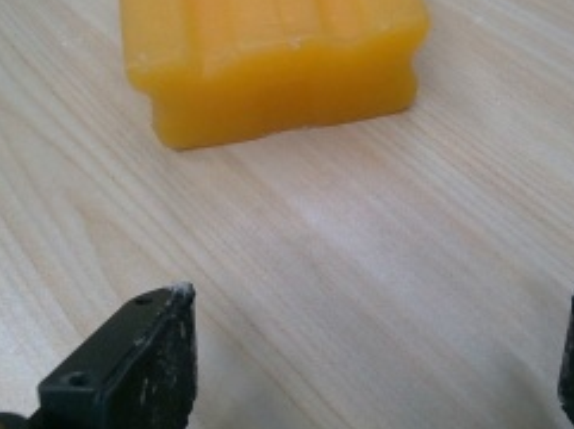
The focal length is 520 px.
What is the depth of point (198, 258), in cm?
12.9
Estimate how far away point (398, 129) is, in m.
0.14
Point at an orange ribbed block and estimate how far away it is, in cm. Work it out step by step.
Position in the image: (256, 63)
Opposite edges: (127, 69), (410, 69)
Apparent size = 410 - 127 = 283 px
Actual size ≈ 6.7 cm
Distance = focal length × actual size / apparent size = 520 × 6.7 / 283 = 12.3 cm
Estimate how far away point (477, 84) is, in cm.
14.9
